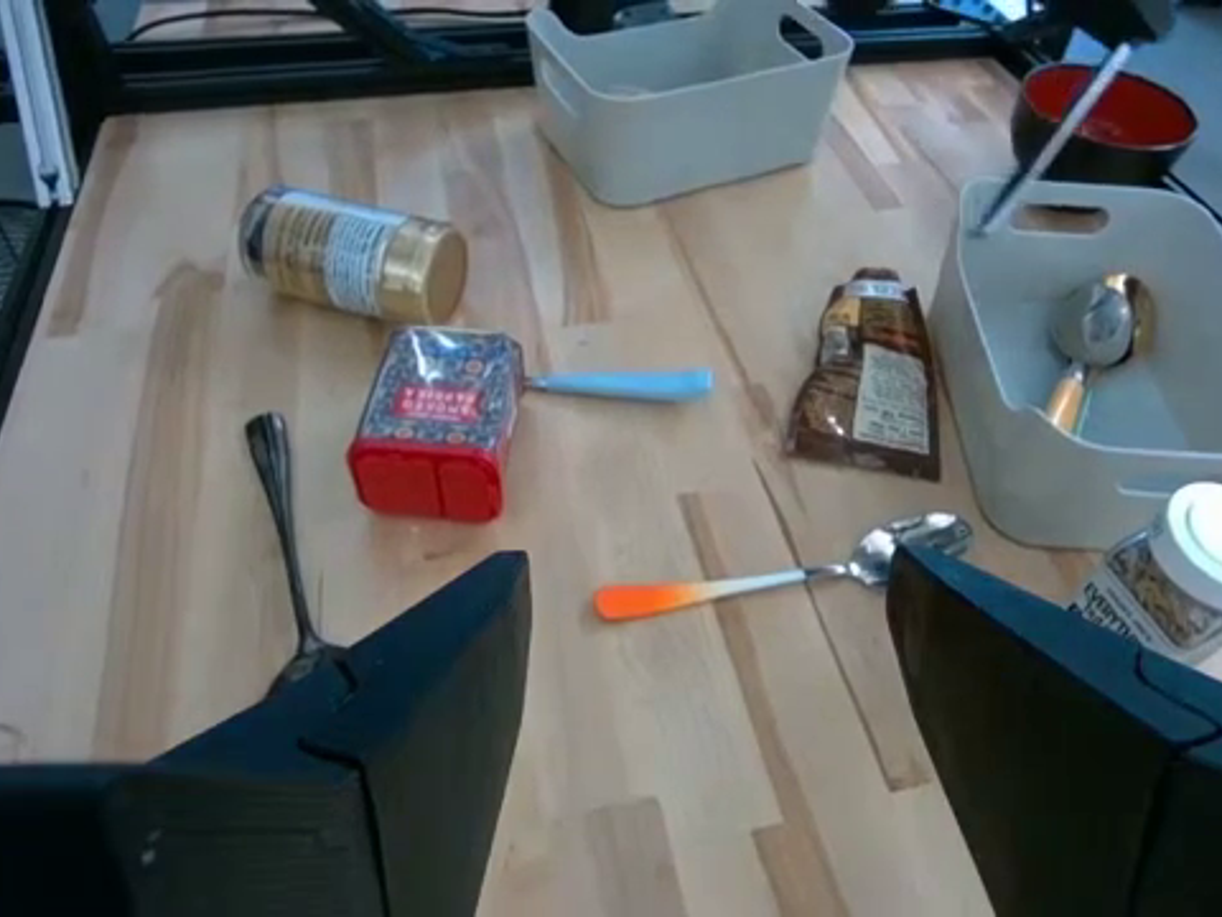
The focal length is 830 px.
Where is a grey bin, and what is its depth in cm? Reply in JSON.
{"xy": [686, 100], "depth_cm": 50.7}
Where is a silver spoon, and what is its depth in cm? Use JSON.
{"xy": [935, 531], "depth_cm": 36.8}
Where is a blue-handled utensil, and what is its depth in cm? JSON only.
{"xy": [681, 383], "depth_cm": 43.0}
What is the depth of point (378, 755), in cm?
6.1
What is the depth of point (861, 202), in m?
0.571
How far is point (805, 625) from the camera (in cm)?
36.1
